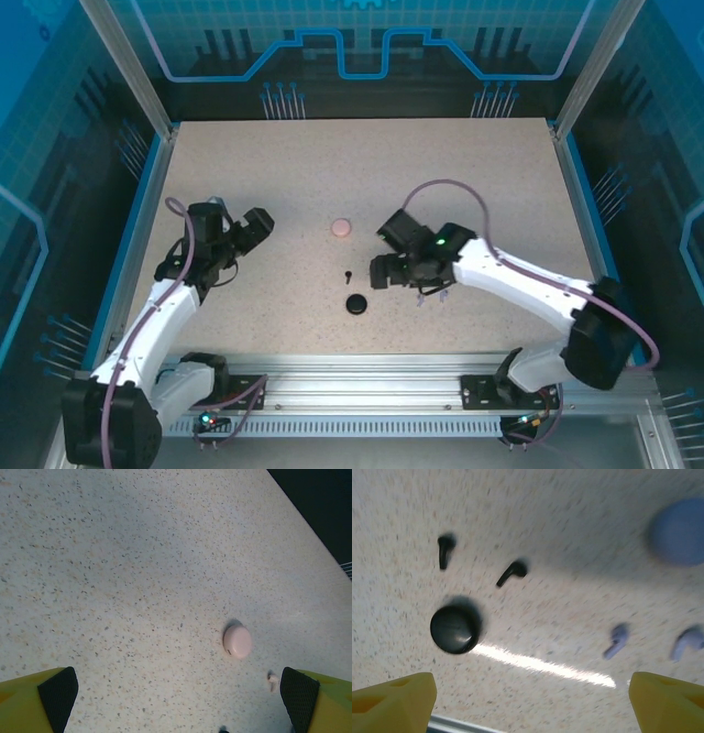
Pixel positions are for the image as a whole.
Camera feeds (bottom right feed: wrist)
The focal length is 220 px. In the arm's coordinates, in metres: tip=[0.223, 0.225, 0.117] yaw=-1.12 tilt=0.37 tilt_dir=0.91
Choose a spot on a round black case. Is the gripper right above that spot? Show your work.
Round black case: at (455, 628)
Going straight down, the gripper lands at: (551, 626)
Error right in the image ~ -0.087 m
Error up in the image ~ 0.000 m
Image right, in the arm's axes = (cos(yaw), sin(yaw)) = (cos(-1.12), sin(-1.12)) = (0.436, -0.900)
Image up, in the arm's axes = (-sin(yaw), cos(yaw)) = (0.900, 0.436)
Move = error right * image right + error up * image up = -0.087 * (0.436, -0.900) + 0.000 * (0.900, 0.436) = (-0.038, 0.078) m
Goal = tip + move = (0.223, 0.225) + (-0.038, 0.078) = (0.185, 0.303) m
Length of the move = sqrt((-0.038)**2 + 0.078**2) = 0.087 m
Lined up (within 0.02 m)? 0.087 >= 0.02, so no
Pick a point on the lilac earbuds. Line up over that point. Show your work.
Lilac earbuds: at (617, 641)
Going straight down, the gripper lands at: (551, 626)
Error right in the image ~ 0.057 m
Error up in the image ~ -0.011 m
Image right, in the arm's axes = (cos(yaw), sin(yaw)) = (cos(-1.12), sin(-1.12)) = (0.436, -0.900)
Image up, in the arm's axes = (-sin(yaw), cos(yaw)) = (0.900, 0.436)
Move = error right * image right + error up * image up = 0.057 * (0.436, -0.900) + (-0.011) * (0.900, 0.436) = (0.015, -0.056) m
Goal = tip + move = (0.223, 0.225) + (0.015, -0.056) = (0.238, 0.169) m
Length of the move = sqrt(0.015**2 + (-0.056)**2) = 0.058 m
Lined up to begin with (within 0.02 m)? 0.058 >= 0.02, so no
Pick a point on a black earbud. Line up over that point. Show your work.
Black earbud: at (446, 551)
Going straight down, the gripper lands at: (551, 626)
Error right in the image ~ -0.096 m
Error up in the image ~ 0.070 m
Image right, in the arm's axes = (cos(yaw), sin(yaw)) = (cos(-1.12), sin(-1.12)) = (0.436, -0.900)
Image up, in the arm's axes = (-sin(yaw), cos(yaw)) = (0.900, 0.436)
Move = error right * image right + error up * image up = -0.096 * (0.436, -0.900) + 0.070 * (0.900, 0.436) = (0.021, 0.117) m
Goal = tip + move = (0.223, 0.225) + (0.021, 0.117) = (0.244, 0.342) m
Length of the move = sqrt(0.021**2 + 0.117**2) = 0.119 m
Lined up to begin with (within 0.02 m)? 0.119 >= 0.02, so no
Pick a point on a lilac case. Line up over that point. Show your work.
Lilac case: at (682, 530)
Going straight down, the gripper lands at: (551, 626)
Error right in the image ~ 0.095 m
Error up in the image ~ 0.076 m
Image right, in the arm's axes = (cos(yaw), sin(yaw)) = (cos(-1.12), sin(-1.12)) = (0.436, -0.900)
Image up, in the arm's axes = (-sin(yaw), cos(yaw)) = (0.900, 0.436)
Move = error right * image right + error up * image up = 0.095 * (0.436, -0.900) + 0.076 * (0.900, 0.436) = (0.110, -0.052) m
Goal = tip + move = (0.223, 0.225) + (0.110, -0.052) = (0.333, 0.173) m
Length of the move = sqrt(0.110**2 + (-0.052)**2) = 0.122 m
Lined up to begin with (within 0.02 m)? 0.122 >= 0.02, so no
